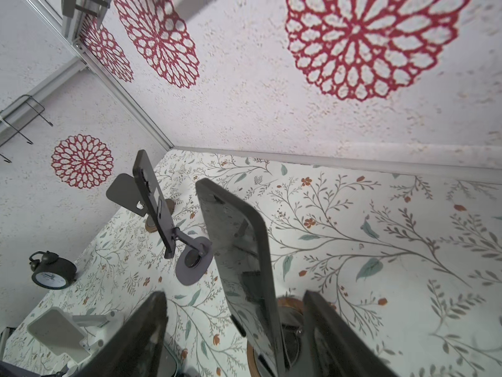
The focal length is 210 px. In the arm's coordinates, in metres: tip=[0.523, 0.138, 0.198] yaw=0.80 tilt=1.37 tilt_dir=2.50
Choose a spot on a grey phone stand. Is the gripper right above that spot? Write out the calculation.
Grey phone stand: pixel (194, 259)
Spot straight below the gripper: (333, 376)
Gap right in the picture ≈ -0.181 m
Gap up in the picture ≈ 0.162 m
Picture right, in the arm's axes = (cos(yaw), sin(yaw)) = (cos(0.80), sin(0.80)) = (0.697, 0.717)
Picture up, in the arm's axes = (-sin(yaw), cos(yaw)) = (-0.717, 0.697)
Move = gap right * picture right + gap up * picture up = -0.181 * (0.697, 0.717) + 0.162 * (-0.717, 0.697) = (-0.242, -0.017) m
New position = tip + move = (0.523, 0.138) + (-0.242, -0.017) = (0.281, 0.121) m
Length of the move = sqrt((-0.242)^2 + (-0.017)^2) = 0.243 m
Lined up (within 0.02 m)? 0.243 >= 0.02, so no
